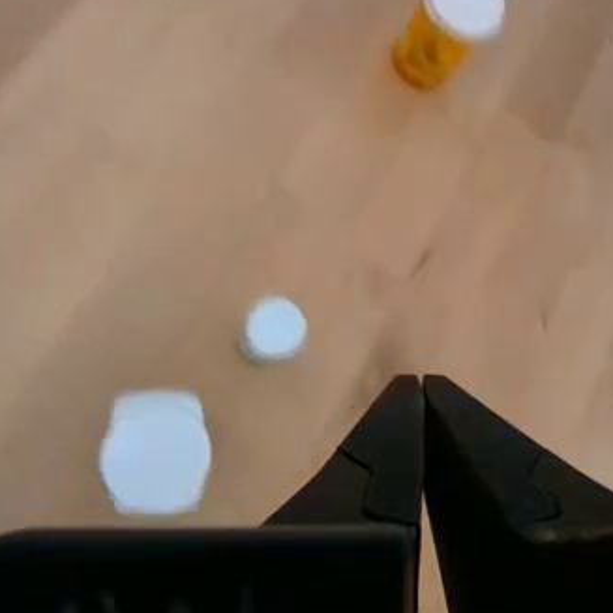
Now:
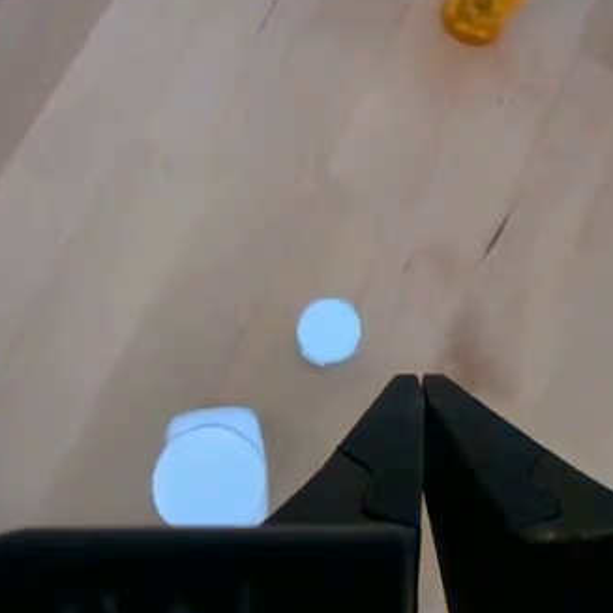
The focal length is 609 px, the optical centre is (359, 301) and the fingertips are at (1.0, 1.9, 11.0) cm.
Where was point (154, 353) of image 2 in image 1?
[98, 338]
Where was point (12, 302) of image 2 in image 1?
out of view
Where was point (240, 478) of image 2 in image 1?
[193, 458]
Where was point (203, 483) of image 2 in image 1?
[152, 464]
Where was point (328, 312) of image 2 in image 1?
[278, 310]
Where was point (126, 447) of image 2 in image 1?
[60, 428]
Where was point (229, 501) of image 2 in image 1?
[176, 482]
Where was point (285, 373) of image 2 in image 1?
[226, 368]
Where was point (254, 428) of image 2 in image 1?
[199, 416]
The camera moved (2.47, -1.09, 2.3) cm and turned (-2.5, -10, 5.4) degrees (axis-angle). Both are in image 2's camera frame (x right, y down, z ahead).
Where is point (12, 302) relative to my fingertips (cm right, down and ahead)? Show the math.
Match in image 1: out of view, so can't triangulate
Depth by eye ~ 29.4 cm
Right of the camera ~ -16.9 cm
Down from the camera ~ 0.1 cm
From the fingertips = (right, down, depth) - fingertips = (-16.9, 0.1, 29.4) - (1.0, 1.9, 11.0) = (-17.9, -1.8, 18.4) cm
Would closing now pinch that exact spot? no
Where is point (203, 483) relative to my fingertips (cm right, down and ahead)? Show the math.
Match in image 1: (152, 464)
Lens distortion: small
Corrected for the turn = (152, 464) rotated by (2.5, 10, -5.4) degrees = (280, 443)
Shift in x = 280 - 203 = 77 px
Pixels from centre = 280 - 359 = -79 px
Depth = (focal length * move right - pixels from centre * move ahead) / shift = (609 * 2.47 - (-79) * 2.3) / 77 = (1504.23 - (-181.7)) / 77 = 1685.93 / 77 = 21.9 cm
Right of the camera = (x - centre x) * depth / focal length = (203 - 359) * 21.9 / 609 = -5.6 cm
Down from the camera = (y - centre y) * depth / focal length = (483 - 301) * 21.9 / 609 = 6.5 cm
From the fingertips = (right, down, depth) - fingertips = (-5.6, 6.5, 21.9) - (1.0, 1.9, 11.0) = (-6.6, 4.6, 10.9) cm
Would closing now pinch that exact spot? no
